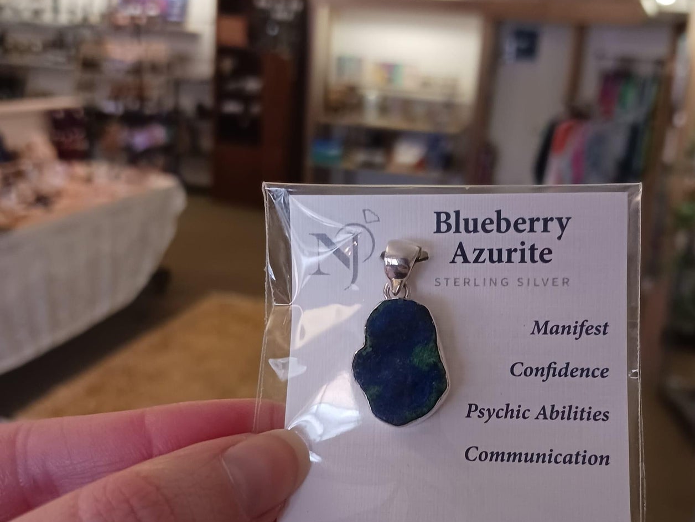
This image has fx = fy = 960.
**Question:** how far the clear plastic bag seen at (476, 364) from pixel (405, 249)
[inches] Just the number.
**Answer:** 1.1

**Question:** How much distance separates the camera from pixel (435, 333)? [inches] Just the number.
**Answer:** 7.5

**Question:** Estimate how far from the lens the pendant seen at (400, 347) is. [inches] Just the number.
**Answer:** 7.4

